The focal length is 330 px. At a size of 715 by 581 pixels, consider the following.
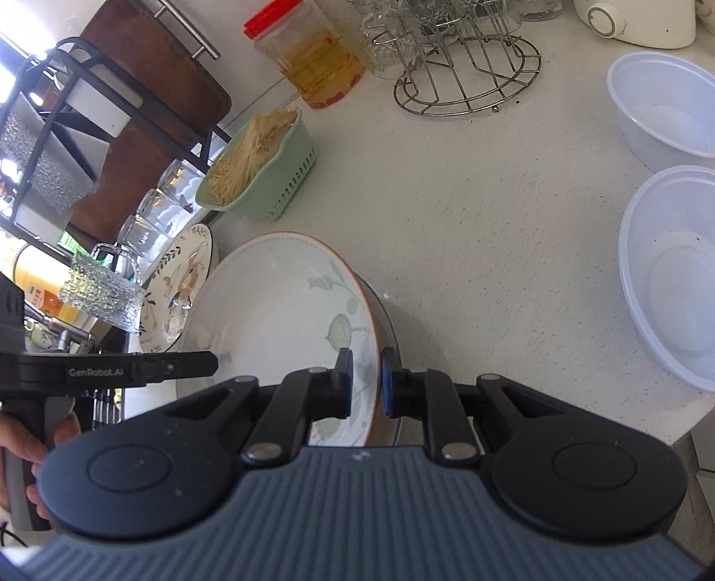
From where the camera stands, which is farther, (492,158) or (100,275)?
(100,275)

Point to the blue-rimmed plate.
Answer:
(393, 340)

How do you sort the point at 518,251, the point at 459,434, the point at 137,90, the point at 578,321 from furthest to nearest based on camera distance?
the point at 137,90, the point at 518,251, the point at 578,321, the point at 459,434

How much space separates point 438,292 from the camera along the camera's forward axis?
213mm

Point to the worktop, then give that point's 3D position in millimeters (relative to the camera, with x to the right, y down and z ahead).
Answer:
(492, 224), at (89, -34, 213)

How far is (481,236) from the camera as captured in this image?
0.701 feet

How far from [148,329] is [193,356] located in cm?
25.4

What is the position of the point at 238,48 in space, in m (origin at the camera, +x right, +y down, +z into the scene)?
(-0.189, -0.344, 0.394)

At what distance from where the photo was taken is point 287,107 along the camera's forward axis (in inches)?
19.58

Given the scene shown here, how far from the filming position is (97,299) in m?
0.36

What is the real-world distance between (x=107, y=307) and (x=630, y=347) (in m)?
0.57

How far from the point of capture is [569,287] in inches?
6.58

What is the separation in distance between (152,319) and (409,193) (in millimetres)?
384

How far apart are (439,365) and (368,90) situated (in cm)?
35.6

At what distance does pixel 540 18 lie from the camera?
0.916ft

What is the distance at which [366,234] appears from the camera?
271mm

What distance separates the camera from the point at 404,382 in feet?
0.32

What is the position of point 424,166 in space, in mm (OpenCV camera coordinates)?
(53, -92, 271)

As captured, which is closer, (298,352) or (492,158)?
(298,352)
